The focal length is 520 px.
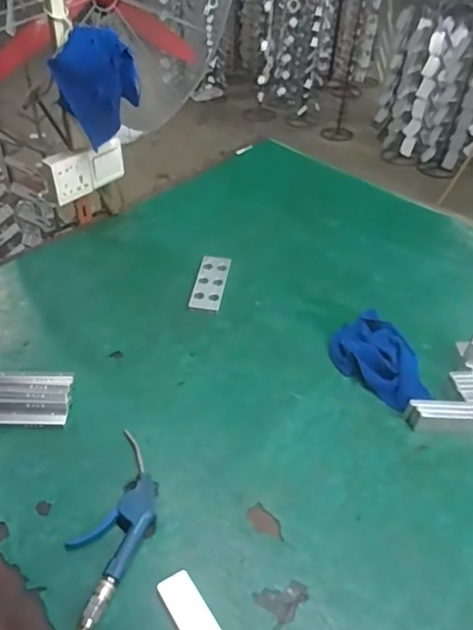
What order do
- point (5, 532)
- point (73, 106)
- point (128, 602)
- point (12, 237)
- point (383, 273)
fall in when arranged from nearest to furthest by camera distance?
point (128, 602)
point (5, 532)
point (73, 106)
point (383, 273)
point (12, 237)

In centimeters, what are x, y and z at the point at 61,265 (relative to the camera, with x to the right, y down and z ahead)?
(-36.1, -9.9, 105.9)

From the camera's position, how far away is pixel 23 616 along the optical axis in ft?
1.784

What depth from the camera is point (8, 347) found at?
0.879 meters

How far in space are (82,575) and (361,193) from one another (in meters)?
1.024

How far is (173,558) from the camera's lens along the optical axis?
0.612m

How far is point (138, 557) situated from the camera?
0.609 m

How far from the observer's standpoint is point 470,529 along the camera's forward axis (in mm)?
675

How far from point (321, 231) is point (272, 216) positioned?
0.115m

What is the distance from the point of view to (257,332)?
3.104ft

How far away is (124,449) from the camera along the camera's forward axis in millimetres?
727

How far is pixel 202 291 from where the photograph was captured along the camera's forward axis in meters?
1.015

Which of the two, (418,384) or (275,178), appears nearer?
(418,384)

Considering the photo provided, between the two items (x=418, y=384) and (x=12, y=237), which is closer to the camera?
(x=418, y=384)

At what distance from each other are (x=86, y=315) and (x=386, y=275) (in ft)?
1.945

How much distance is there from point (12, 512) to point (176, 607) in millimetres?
251

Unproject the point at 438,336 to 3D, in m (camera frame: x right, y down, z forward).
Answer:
(0.336, 0.042, 0.927)

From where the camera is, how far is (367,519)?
0.678 metres

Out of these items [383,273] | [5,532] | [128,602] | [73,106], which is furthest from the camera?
[383,273]

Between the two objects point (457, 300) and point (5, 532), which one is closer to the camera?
point (5, 532)

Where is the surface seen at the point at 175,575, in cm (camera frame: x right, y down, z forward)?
(-7.2, 30.9, 58.8)

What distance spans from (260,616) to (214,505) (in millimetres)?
152

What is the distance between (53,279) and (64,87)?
346 mm
